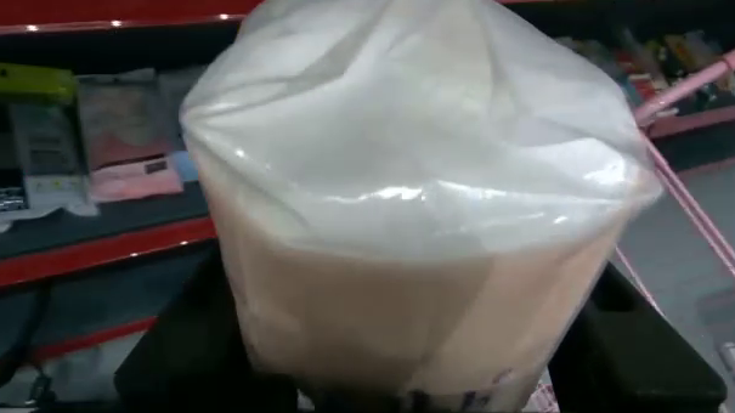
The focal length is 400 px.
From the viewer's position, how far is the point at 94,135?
1.894 ft

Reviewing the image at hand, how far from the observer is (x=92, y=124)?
584mm

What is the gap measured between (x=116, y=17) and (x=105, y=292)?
2.735 ft

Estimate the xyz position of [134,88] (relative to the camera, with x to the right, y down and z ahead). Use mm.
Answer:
(-375, -190, 624)

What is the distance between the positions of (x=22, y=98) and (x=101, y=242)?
235mm

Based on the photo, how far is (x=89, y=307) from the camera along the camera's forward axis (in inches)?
34.15

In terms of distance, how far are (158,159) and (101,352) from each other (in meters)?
0.55

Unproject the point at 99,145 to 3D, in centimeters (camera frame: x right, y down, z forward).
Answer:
(-39.6, -9.0, 57.2)

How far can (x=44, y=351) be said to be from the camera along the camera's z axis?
0.83 metres

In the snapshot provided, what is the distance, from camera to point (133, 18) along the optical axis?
24.8 centimetres

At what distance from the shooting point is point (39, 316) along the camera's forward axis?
84.1 centimetres

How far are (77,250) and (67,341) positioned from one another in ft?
1.41

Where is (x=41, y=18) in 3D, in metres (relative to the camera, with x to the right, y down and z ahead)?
(-0.194, -0.112, 0.230)

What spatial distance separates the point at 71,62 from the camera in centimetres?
60.9

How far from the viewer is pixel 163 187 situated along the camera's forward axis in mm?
576

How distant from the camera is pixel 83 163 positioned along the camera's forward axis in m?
0.58

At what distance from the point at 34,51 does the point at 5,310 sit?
58.5cm

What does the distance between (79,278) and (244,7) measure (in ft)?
2.88
